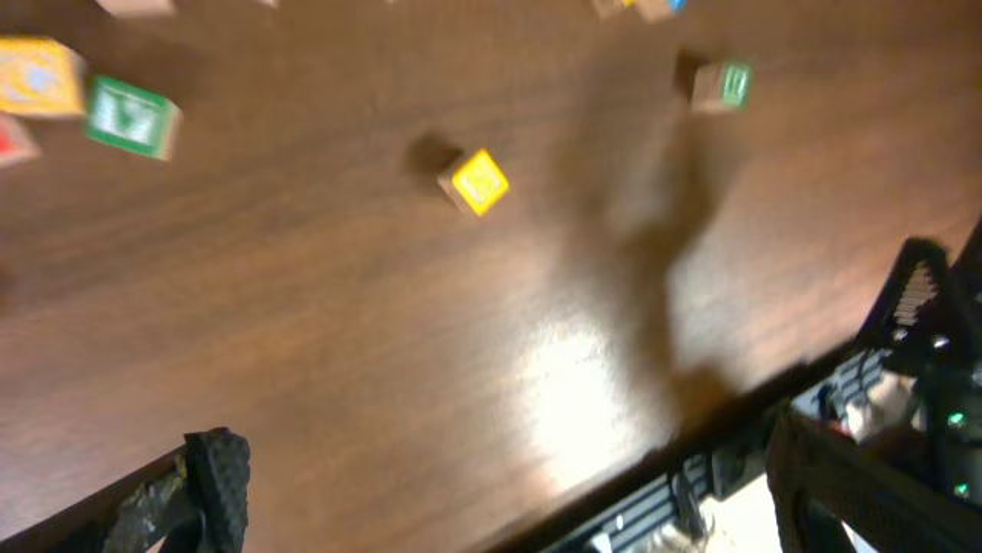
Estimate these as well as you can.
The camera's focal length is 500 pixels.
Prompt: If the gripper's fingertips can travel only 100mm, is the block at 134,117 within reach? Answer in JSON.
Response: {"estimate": false}

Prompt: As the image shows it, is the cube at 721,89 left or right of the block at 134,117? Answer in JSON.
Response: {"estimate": "right"}

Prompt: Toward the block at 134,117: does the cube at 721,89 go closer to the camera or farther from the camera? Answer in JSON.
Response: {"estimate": "closer"}

